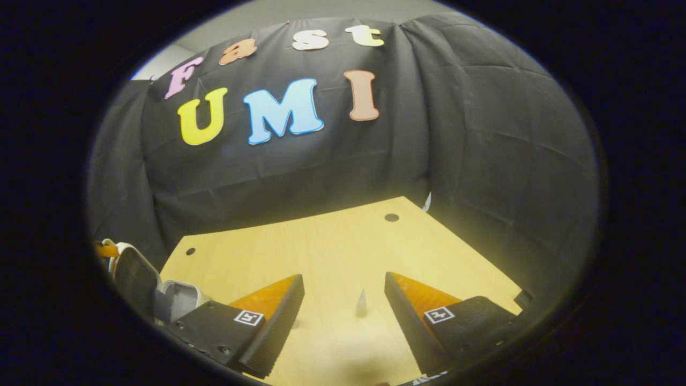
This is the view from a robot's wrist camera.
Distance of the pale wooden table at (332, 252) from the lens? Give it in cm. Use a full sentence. Seen from the camera, the pale wooden table at (332, 252) lies at a depth of 49.4 centimeters.
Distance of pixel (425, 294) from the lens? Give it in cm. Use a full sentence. Seen from the camera, pixel (425, 294) lies at a depth of 9.5 centimeters.
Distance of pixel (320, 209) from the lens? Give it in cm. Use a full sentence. Seen from the camera, pixel (320, 209) lies at a depth of 83.5 centimeters.
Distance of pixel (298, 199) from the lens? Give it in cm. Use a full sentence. Seen from the camera, pixel (298, 199) lies at a depth of 79.9 centimeters.
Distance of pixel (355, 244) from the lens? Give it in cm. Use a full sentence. Seen from the camera, pixel (355, 244) lies at a depth of 51.7 centimeters.
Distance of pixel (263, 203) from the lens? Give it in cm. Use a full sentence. Seen from the camera, pixel (263, 203) lies at a depth of 77.7 centimeters.
